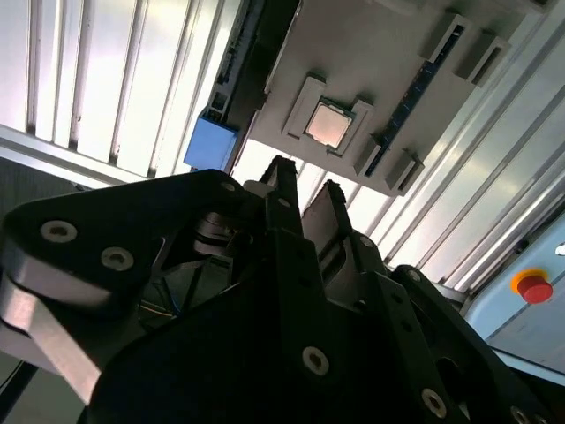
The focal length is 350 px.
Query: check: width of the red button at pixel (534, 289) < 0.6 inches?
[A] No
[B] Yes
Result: A
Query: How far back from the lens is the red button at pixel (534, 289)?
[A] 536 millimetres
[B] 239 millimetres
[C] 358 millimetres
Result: C
